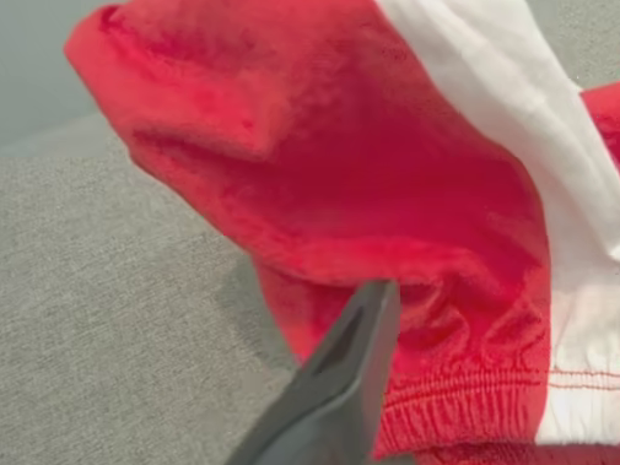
Prompt: Estimate the true distance between pixel <5, 120> and pixel <32, 311>.
Response: 44.1 centimetres

Prompt: Give the depth of pixel <351, 158> relative to the camera.
Response: 14.4 centimetres

Prompt: Let me know the depth of pixel <5, 120>.
Response: 65.5 centimetres

